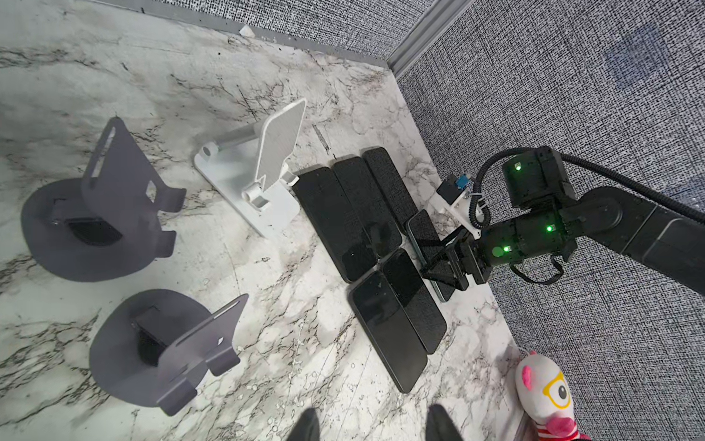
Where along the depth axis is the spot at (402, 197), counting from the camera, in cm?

53.5 centimeters

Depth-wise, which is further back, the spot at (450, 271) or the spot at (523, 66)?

the spot at (523, 66)

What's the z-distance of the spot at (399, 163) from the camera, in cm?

58.5 centimeters

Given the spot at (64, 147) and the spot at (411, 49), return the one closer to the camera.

the spot at (64, 147)

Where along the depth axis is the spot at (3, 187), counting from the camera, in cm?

24.1 centimeters

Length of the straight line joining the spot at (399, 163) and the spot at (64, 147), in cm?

45.0 centimeters

